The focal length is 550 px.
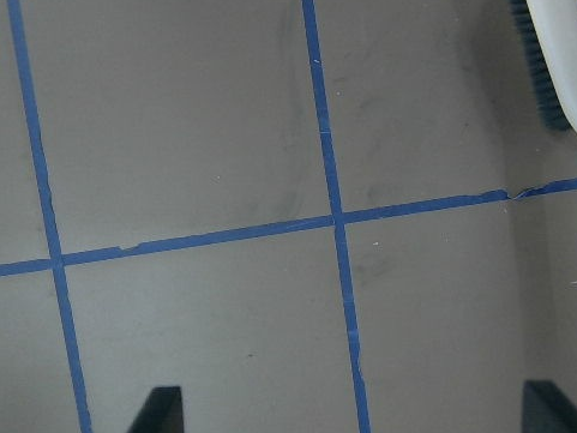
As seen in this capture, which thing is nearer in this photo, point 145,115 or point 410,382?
point 145,115

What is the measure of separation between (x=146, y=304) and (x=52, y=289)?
0.08 meters

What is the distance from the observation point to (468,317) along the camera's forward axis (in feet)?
1.65

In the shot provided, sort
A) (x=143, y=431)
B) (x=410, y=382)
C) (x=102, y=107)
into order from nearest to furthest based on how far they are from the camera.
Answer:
1. (x=143, y=431)
2. (x=102, y=107)
3. (x=410, y=382)

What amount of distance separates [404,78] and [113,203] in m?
0.28

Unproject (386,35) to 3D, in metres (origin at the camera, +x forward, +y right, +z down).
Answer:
(0.470, 0.085, -0.157)

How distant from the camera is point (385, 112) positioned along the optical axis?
47.9 centimetres

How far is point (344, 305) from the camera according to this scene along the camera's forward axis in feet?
1.64

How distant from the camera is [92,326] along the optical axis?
0.50 m

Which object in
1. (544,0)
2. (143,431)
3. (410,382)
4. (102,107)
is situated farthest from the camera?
(410,382)

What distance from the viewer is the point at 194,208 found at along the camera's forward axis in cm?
48.6

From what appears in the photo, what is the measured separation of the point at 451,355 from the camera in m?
0.51

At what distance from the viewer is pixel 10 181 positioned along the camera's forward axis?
480mm

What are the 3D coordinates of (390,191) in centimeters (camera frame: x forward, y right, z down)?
(48.8, 9.0, -2.2)

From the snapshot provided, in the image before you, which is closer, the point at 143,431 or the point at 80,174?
the point at 143,431

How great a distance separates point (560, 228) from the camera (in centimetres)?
49.5

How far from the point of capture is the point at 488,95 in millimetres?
478

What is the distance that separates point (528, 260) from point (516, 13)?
220 millimetres

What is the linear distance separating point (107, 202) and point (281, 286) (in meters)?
0.17

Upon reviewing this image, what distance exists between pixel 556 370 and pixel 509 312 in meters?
0.07

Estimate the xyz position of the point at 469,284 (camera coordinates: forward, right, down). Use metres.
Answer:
(0.500, 0.164, 0.062)

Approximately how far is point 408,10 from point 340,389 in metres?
0.34

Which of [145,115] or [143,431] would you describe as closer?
[143,431]
